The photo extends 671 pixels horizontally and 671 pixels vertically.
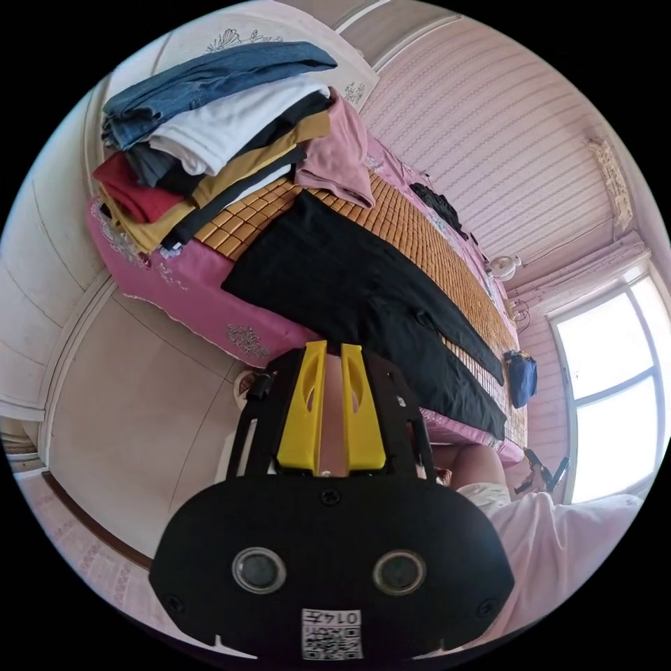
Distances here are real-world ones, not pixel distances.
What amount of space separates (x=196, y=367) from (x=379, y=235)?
0.745 metres

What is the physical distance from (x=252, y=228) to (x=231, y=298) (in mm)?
126

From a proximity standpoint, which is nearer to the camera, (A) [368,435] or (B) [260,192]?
(A) [368,435]

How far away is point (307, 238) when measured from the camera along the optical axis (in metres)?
0.323

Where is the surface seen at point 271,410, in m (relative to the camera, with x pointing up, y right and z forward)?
(-0.028, -0.027, 0.076)

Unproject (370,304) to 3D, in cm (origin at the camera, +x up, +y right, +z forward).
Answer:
(6.7, 5.8, 34.3)

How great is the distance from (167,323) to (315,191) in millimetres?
686

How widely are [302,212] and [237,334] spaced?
0.883ft

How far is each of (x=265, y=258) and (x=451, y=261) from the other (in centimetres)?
85.9

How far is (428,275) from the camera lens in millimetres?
568

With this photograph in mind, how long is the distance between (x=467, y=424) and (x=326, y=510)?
0.624 meters

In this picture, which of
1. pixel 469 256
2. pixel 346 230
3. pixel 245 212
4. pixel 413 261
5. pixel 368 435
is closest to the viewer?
pixel 368 435

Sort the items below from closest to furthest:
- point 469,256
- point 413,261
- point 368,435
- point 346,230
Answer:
point 368,435 → point 346,230 → point 413,261 → point 469,256

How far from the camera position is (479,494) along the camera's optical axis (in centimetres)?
31.8

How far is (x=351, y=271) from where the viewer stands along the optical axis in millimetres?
354

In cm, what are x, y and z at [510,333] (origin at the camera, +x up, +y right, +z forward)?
(6.9, 138.2, 120.6)

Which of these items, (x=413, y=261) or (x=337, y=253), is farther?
(x=413, y=261)

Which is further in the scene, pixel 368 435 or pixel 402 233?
pixel 402 233

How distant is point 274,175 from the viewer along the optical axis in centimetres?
30.3

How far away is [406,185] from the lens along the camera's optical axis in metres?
0.887

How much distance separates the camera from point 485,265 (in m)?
1.345

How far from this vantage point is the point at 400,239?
547 mm

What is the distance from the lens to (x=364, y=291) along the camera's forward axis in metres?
0.351
